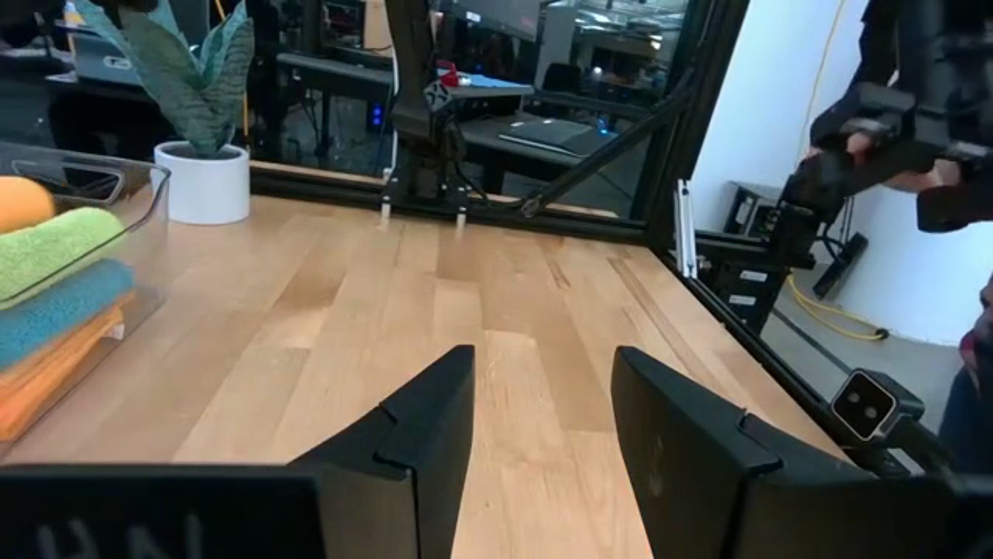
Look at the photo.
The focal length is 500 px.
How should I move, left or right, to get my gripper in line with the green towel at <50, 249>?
Left, judging by the image.
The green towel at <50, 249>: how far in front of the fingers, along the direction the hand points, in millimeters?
About 173 millimeters along the axis.
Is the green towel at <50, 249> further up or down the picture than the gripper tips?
The green towel at <50, 249> is further up in the picture.
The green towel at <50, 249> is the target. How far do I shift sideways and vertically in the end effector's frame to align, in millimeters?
The gripper should go 265 millimeters to the left and 22 millimeters down.
